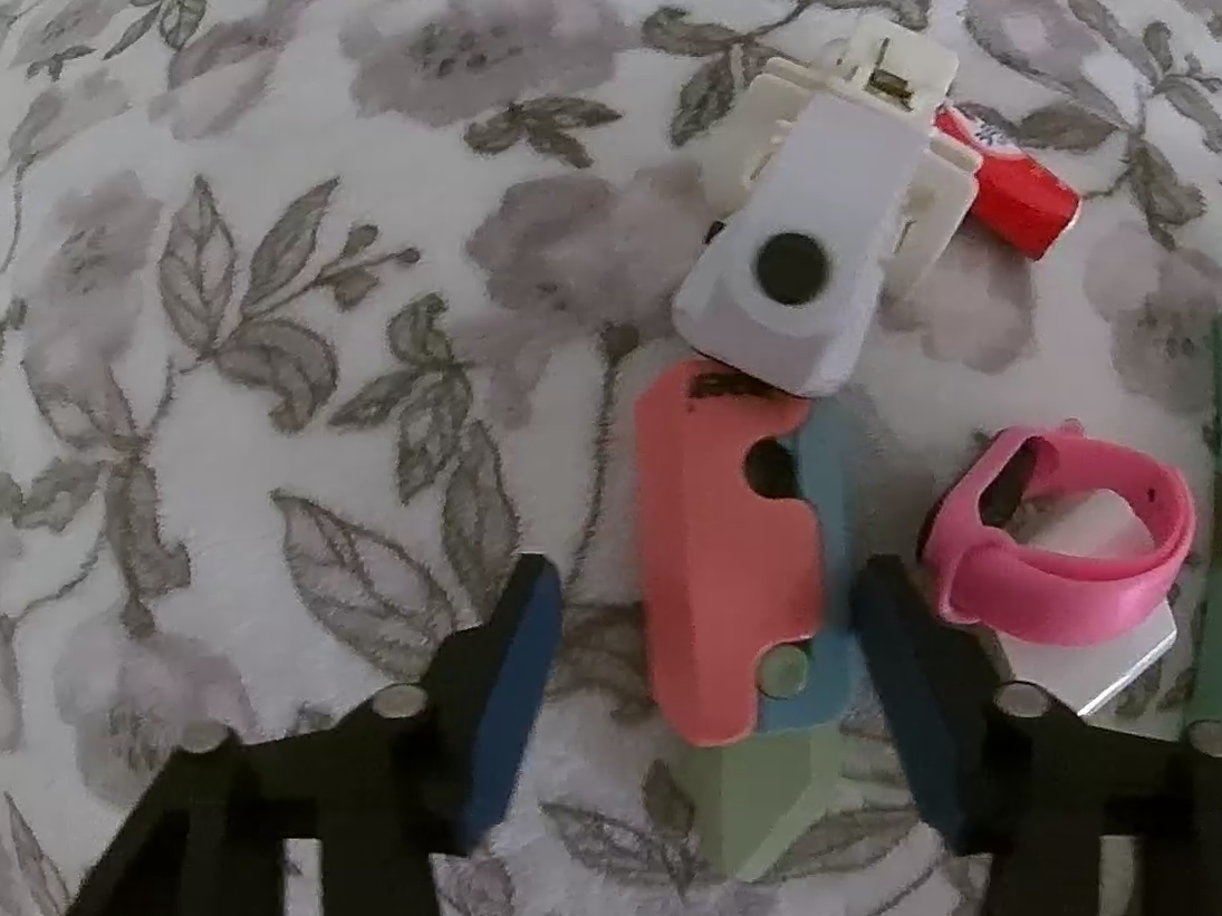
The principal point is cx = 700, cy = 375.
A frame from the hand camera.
**Tell me the coordinates of the white clip in the camera's frame of reference, where the axes are x right, y down, z forward, in m.**
(0.014, -0.022, 0.106)

**Along the camera axes (x right, y down, z forward), how far is the coral folding toy from the camera in each direction? Give signed values in m.**
(0.004, 0.032, 0.117)

